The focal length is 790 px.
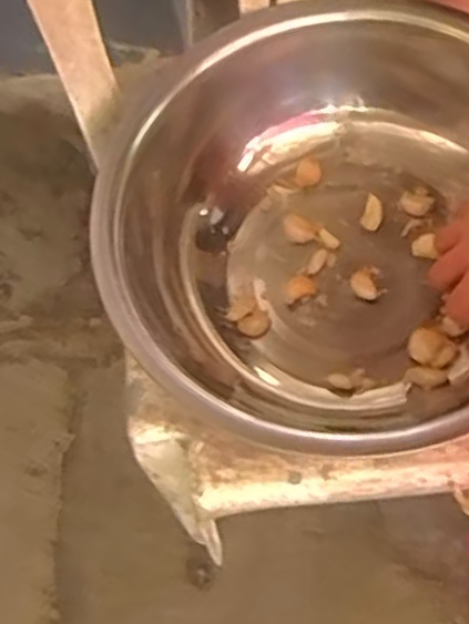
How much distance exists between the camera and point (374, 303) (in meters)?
0.658

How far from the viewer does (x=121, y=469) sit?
100.8cm

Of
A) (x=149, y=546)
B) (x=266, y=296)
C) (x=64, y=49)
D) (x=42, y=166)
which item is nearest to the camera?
(x=64, y=49)

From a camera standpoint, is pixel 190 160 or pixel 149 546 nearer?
pixel 190 160

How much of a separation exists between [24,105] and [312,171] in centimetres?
71.6

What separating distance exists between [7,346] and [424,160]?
664 mm

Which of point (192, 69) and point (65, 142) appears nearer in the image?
point (192, 69)

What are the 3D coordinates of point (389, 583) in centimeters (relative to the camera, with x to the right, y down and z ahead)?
(19.2, 33.4, 97.8)

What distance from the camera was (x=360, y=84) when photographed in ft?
1.998

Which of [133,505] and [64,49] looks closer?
[64,49]

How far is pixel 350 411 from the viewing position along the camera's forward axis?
0.613 m

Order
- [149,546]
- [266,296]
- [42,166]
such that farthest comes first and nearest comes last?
[42,166]
[149,546]
[266,296]

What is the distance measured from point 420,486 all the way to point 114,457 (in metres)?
0.513

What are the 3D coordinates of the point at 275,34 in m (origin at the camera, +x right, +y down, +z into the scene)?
(0.033, -0.223, 0.623)

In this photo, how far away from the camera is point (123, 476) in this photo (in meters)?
1.005

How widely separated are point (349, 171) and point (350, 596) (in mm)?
556

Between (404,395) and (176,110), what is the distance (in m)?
0.288

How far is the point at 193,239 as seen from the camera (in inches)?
25.14

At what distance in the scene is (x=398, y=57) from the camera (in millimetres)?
603

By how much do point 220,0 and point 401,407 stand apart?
32.82 inches

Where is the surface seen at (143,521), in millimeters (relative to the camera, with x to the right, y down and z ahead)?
(-111, 257, 987)

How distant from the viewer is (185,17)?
124.7 cm

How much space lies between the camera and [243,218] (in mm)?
707
